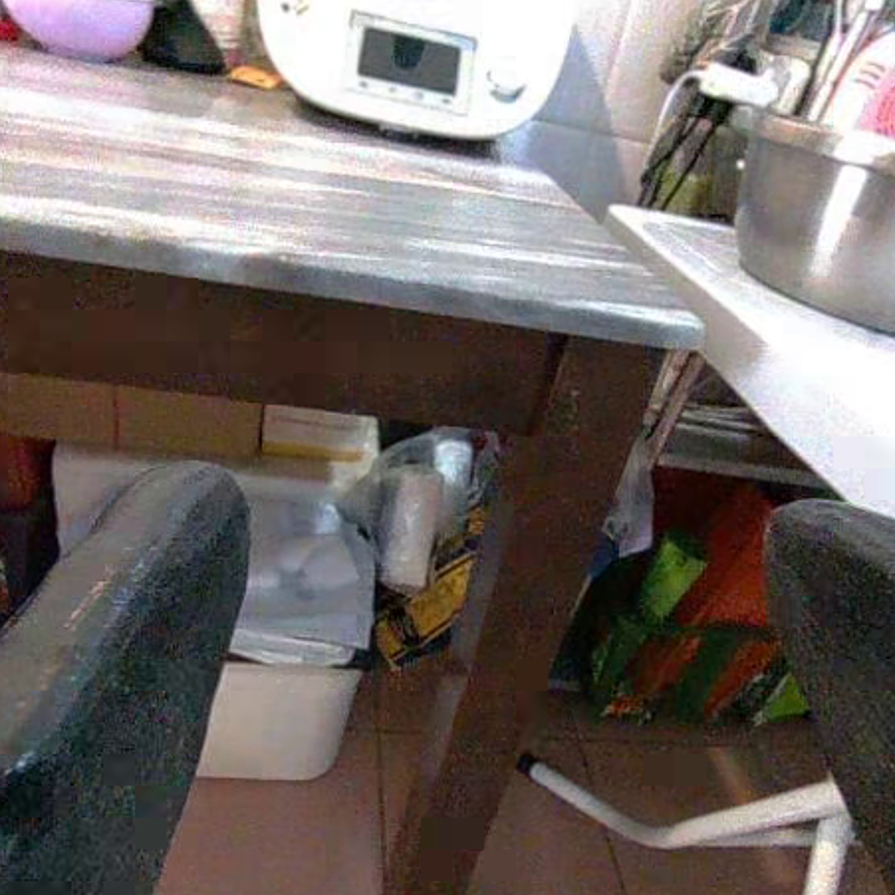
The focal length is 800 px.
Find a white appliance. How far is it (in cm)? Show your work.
Location: (433, 62)
Edge pixels: (274, 65), (560, 65)
Apparent size = 560 − 274 = 286 px
True size ≈ 25.6 cm
Depth = focal length × true size / apparent size = 800 × 25.6 / 286 = 71.6 cm
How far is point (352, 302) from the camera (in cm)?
40.4
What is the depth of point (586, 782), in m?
1.021
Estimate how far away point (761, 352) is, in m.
0.456
